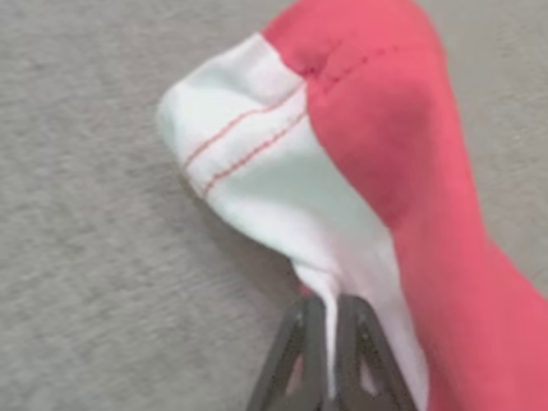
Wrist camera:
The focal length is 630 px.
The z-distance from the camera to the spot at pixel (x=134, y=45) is 16 centimetres.
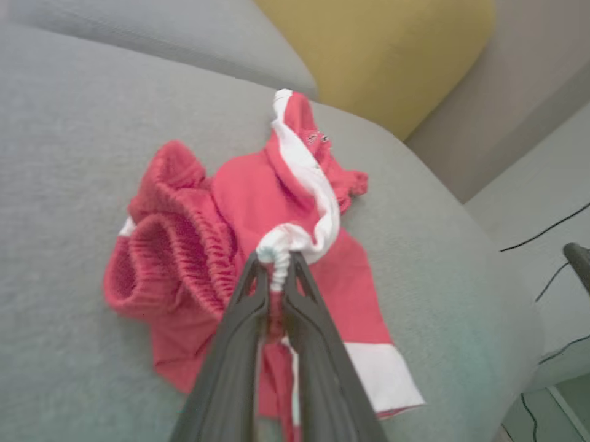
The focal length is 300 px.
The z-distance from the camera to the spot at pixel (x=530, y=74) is 66 centimetres.
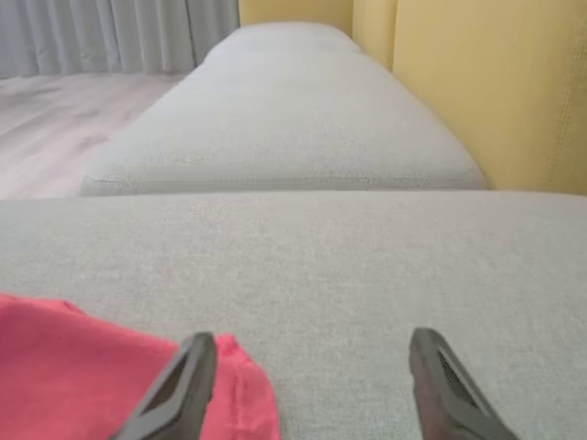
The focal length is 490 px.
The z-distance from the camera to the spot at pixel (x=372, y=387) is 22 centimetres.
